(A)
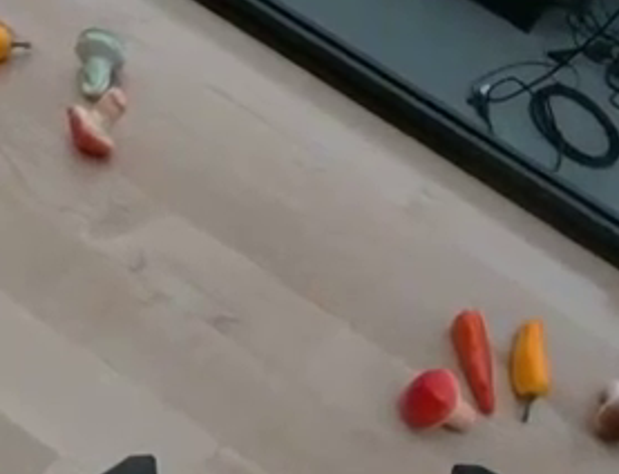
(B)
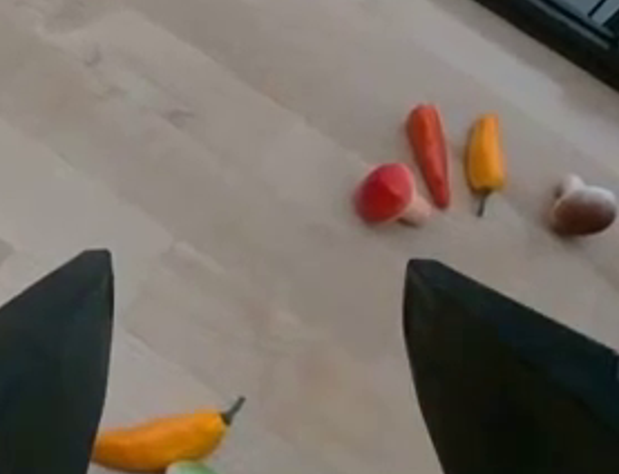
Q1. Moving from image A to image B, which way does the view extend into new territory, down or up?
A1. down

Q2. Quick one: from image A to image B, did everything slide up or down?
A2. up

